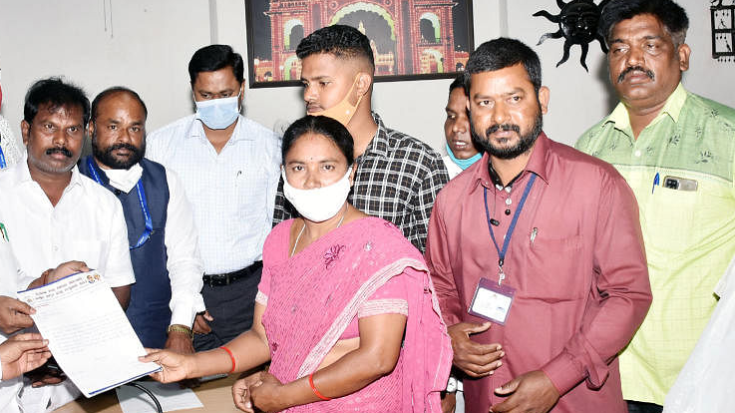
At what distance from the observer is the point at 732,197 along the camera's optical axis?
7.68ft

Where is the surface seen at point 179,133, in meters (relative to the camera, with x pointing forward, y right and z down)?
(3.70, -0.95, -0.37)

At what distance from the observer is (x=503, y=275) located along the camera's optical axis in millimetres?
2157

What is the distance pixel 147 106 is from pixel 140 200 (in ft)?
7.13

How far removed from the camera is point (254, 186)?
3567mm

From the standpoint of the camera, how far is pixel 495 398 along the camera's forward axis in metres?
2.14

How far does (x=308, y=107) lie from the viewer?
112 inches

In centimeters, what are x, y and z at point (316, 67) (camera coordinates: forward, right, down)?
(277, -19, -52)

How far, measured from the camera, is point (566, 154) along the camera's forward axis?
220cm

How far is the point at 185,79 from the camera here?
16.6ft

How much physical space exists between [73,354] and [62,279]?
208 mm

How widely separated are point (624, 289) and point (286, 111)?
3.40 meters

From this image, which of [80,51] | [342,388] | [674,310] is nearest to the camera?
[342,388]

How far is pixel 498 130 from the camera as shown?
7.12 feet

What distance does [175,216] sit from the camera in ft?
10.6

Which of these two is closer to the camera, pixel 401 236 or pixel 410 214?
pixel 401 236

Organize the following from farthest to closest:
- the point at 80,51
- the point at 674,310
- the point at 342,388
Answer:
the point at 80,51 → the point at 674,310 → the point at 342,388

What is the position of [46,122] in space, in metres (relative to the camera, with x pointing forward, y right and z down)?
(2.76, -1.22, -0.32)

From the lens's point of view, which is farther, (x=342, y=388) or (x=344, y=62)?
(x=344, y=62)

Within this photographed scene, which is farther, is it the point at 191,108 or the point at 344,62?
the point at 191,108

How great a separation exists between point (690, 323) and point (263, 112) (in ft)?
11.1

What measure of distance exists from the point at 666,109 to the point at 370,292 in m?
1.27

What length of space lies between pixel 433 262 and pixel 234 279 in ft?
4.63
